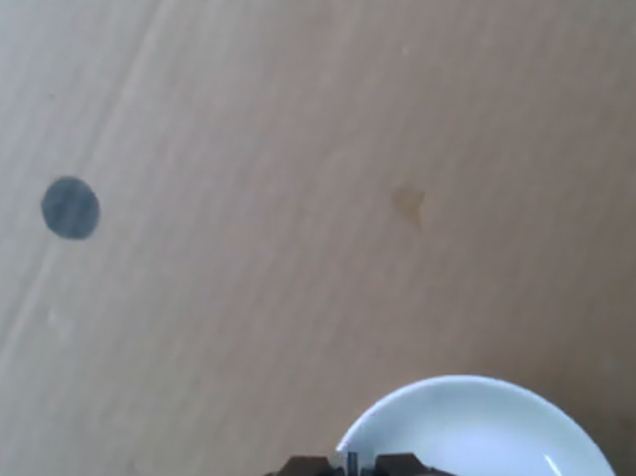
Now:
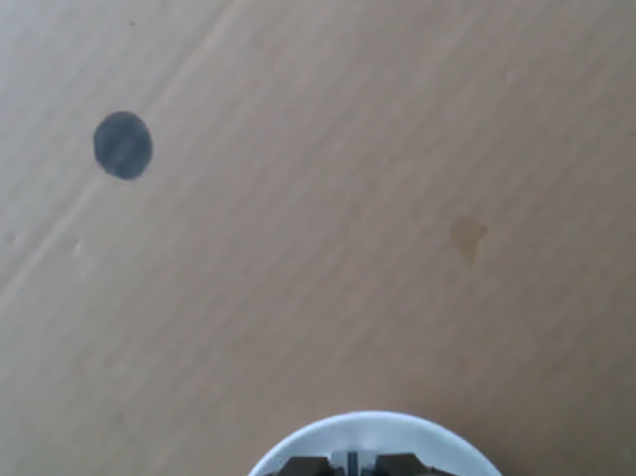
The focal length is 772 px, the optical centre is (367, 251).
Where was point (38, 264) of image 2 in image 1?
[18, 340]
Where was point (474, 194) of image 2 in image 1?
[403, 164]
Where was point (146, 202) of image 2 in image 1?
[105, 255]
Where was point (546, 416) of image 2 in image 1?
[527, 349]
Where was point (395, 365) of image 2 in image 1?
[376, 341]
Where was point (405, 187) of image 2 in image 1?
[340, 175]
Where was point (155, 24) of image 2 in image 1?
[73, 91]
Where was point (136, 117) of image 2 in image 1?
[76, 178]
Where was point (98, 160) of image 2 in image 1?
[50, 227]
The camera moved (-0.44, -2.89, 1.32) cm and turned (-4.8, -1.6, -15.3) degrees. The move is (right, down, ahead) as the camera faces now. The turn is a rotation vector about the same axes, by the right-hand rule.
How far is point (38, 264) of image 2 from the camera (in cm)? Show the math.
Same point in image 1: (18, 340)
Lens distortion: small
Corrected for the turn = (18, 340) rotated by (4.8, 1.6, 15.3) degrees = (41, 184)
Disparity in y = 184 - 264 = -80 px
Pixels from centre = 184 - 251 = -67 px
Depth = (focal length * move down - pixels from centre * move ahead) / disparity = (772 * (-2.89) - (-67) * 1.32) / (-80) = (-2231.08 - (-88.44)) / (-80) = -2142.64 / (-80) = 26.8 cm
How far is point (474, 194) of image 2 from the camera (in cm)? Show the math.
Same point in image 1: (403, 164)
Lens distortion: small
Corrected for the turn = (403, 164) rotated by (4.8, 1.6, 15.3) degrees = (456, 114)
Disparity in y = 114 - 194 = -80 px
Pixels from centre = 114 - 251 = -137 px
Depth = (focal length * move down - pixels from centre * move ahead) / disparity = (772 * (-2.89) - (-137) * 1.32) / (-80) = (-2231.08 - (-180.84)) / (-80) = -2050.24 / (-80) = 25.6 cm
